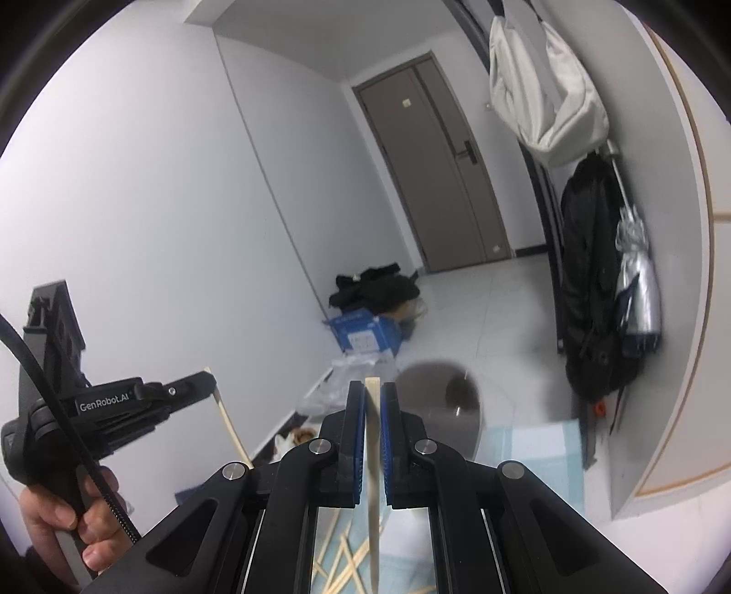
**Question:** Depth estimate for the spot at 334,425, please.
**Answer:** 92 mm

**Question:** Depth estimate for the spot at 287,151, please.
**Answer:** 1419 mm

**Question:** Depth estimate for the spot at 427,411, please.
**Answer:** 264 mm

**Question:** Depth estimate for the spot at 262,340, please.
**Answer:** 1162 mm

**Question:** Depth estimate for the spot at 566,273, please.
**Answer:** 389 mm

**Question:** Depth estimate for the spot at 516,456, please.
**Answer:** 304 mm

